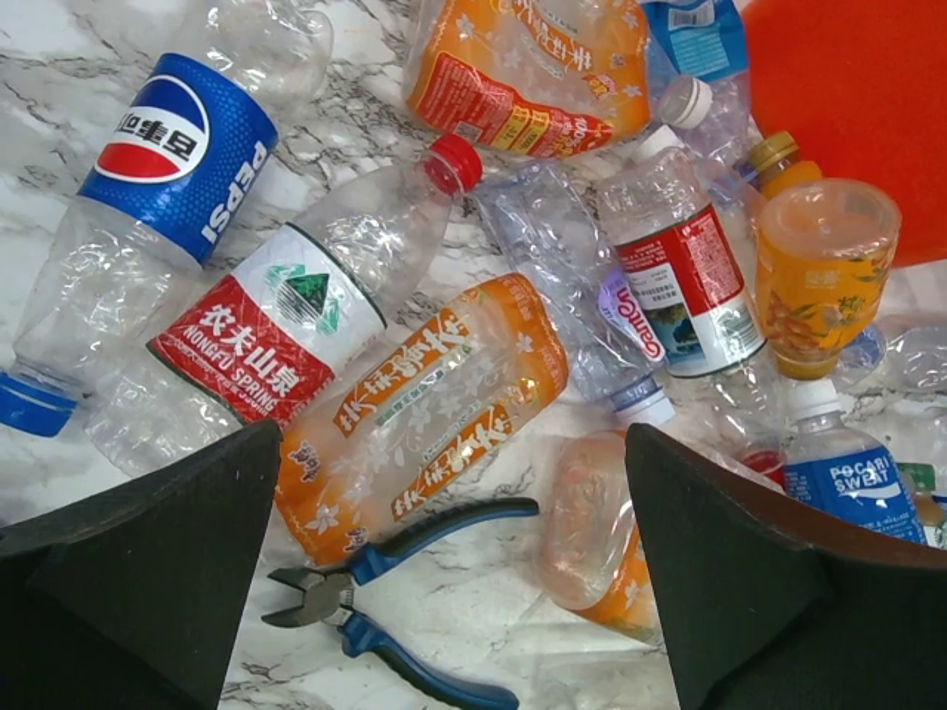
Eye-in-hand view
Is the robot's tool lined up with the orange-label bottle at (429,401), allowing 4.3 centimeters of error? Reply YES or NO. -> NO
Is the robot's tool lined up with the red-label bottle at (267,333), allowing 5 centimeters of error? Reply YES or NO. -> NO
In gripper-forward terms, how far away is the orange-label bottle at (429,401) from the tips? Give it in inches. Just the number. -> 3.4
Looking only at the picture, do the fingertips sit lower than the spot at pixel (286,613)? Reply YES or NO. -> NO
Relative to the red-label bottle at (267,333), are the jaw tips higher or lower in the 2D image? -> lower
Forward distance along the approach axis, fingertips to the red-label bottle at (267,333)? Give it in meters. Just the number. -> 0.091
